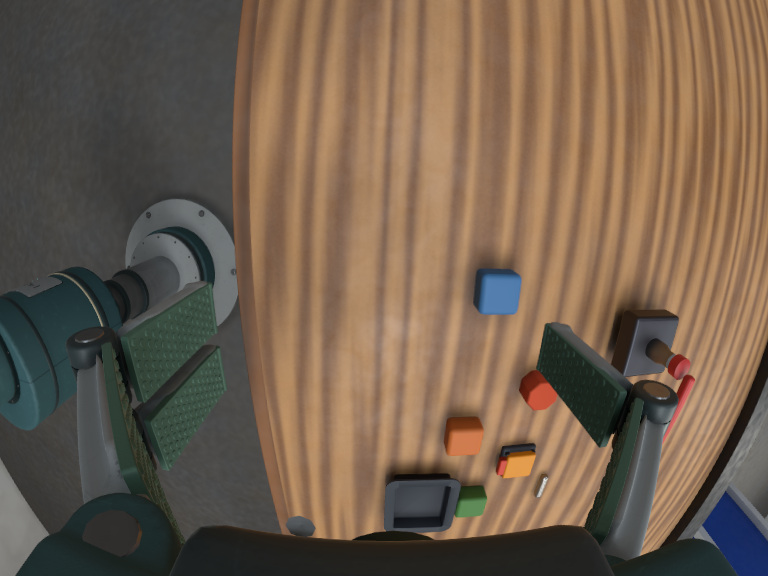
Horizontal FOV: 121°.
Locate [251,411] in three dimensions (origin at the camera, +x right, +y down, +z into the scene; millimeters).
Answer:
(-603, 562, 1521)

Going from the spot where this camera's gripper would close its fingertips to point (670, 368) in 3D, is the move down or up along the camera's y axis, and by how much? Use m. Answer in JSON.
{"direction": "down", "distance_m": 0.094}

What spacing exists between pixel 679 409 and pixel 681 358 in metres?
0.077

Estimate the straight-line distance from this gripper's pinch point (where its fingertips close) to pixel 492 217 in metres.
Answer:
0.383

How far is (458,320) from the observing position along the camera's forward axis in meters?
0.542

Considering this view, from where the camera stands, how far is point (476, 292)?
0.509m

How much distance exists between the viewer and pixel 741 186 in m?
0.471

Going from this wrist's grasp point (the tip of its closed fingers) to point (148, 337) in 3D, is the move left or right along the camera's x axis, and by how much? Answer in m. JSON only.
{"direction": "left", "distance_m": 0.083}

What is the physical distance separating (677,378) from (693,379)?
0.099 feet

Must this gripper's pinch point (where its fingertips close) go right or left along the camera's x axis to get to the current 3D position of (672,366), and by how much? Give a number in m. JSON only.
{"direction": "right", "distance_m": 0.435}

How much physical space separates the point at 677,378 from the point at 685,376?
0.020 metres

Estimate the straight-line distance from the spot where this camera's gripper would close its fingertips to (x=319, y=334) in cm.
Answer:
38.8

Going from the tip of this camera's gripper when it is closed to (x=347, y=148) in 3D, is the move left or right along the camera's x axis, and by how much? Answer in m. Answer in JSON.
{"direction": "left", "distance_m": 0.048}

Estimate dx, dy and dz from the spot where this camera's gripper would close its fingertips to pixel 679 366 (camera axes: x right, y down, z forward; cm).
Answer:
(44.0, 8.8, 23.4)

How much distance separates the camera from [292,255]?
0.512 meters

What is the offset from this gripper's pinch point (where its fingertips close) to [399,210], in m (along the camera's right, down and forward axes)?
(0.023, -0.135, 0.322)

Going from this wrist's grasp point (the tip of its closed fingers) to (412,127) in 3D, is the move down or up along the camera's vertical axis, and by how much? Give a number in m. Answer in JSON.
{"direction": "up", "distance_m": 0.246}

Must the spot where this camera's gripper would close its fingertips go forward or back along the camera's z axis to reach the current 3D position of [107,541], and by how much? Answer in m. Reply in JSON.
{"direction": "back", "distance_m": 0.141}

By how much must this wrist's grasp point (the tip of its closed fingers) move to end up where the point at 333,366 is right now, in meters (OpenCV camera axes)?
(-0.078, 0.096, 0.389)

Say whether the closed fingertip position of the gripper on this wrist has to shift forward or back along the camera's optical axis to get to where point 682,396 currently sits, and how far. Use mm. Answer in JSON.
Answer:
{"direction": "forward", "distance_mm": 220}
